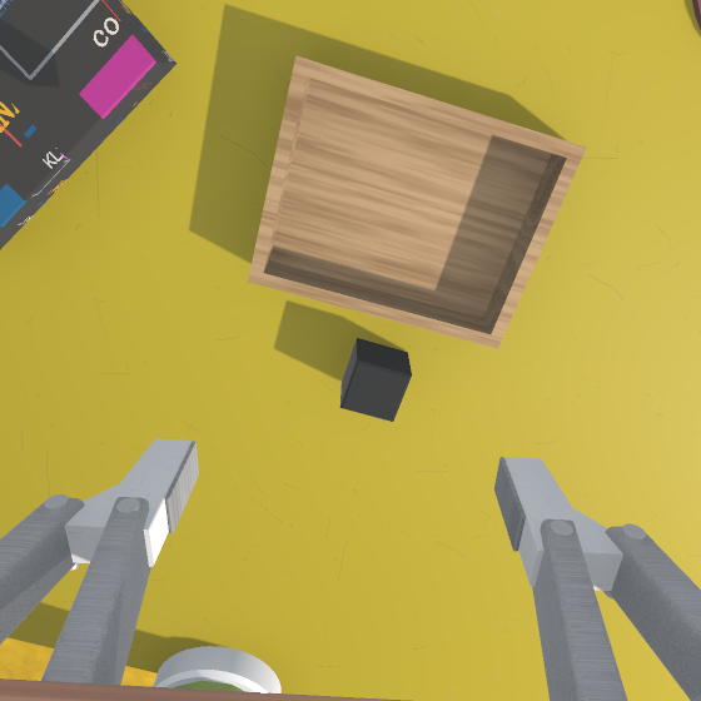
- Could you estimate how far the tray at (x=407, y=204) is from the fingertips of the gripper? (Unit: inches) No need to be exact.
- 6 in.
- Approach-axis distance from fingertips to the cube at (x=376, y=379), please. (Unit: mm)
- 113 mm.
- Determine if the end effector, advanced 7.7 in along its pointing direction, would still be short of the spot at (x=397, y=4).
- No
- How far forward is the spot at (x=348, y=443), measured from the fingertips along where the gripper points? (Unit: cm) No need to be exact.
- Looks like 14 cm.
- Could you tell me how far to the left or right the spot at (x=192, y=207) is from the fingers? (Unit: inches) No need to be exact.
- For the spot at (x=192, y=207): 3 in left.
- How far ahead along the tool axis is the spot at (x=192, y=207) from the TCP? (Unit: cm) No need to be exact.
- Around 14 cm forward.
